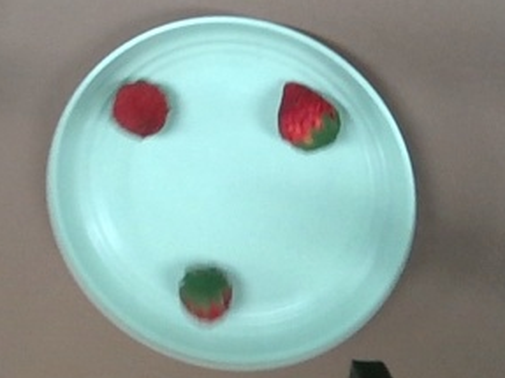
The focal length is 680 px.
Q: Would the mint-green plate at (310, 229) take up more room on the table than the red strawberry at (305, 116)?
A. no
B. yes
A: B
Q: After setting the jaws for the mint-green plate at (310, 229) and then reaching for the red strawberry at (305, 116), is the jaw gap too wide or too narrow?
A. too wide
B. too narrow
A: A
